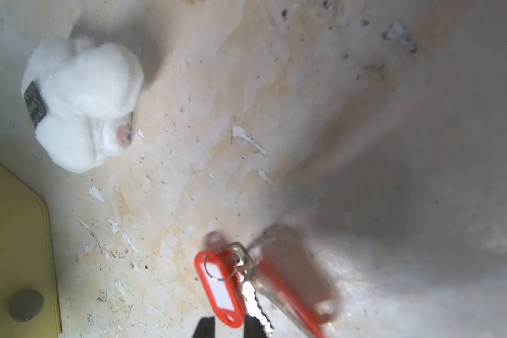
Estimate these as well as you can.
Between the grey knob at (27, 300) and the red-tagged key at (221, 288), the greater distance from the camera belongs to the grey knob.
